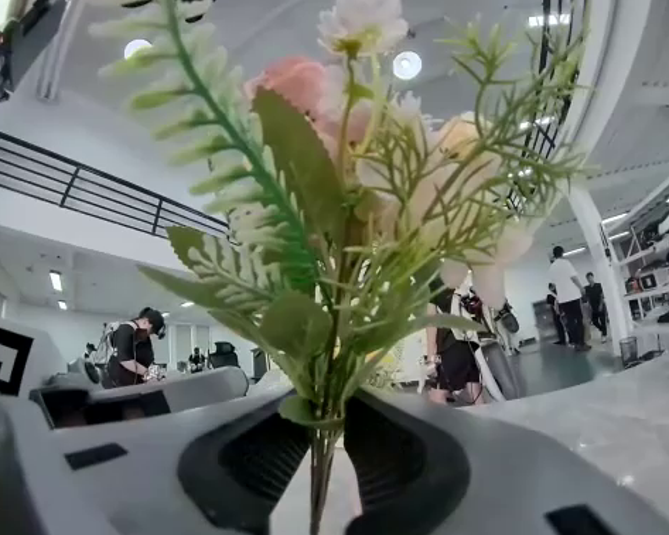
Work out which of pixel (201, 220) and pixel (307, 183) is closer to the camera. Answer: pixel (307, 183)
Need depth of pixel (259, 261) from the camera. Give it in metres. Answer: 0.085 m
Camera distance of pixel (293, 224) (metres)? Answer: 0.082 m
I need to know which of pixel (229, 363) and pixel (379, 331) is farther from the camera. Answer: pixel (229, 363)
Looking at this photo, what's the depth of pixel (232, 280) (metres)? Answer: 0.084 m
